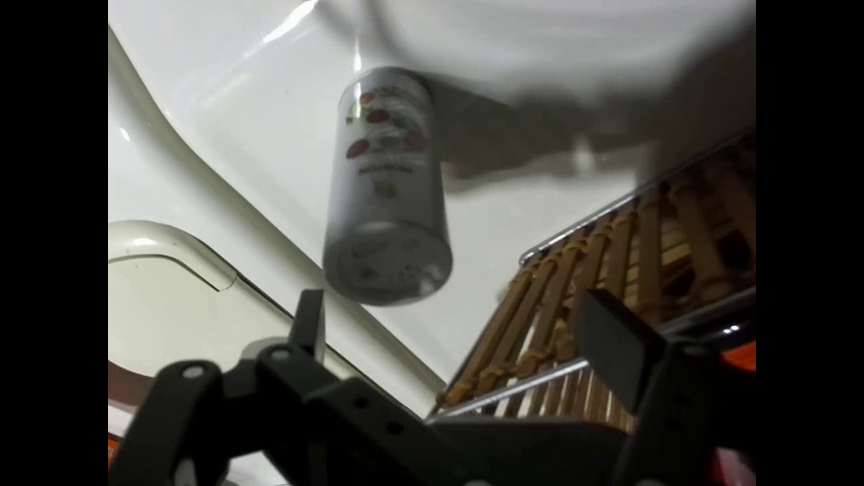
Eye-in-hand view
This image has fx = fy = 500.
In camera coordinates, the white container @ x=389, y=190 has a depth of 15.4 cm.
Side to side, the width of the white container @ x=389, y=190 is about 3.8 cm.
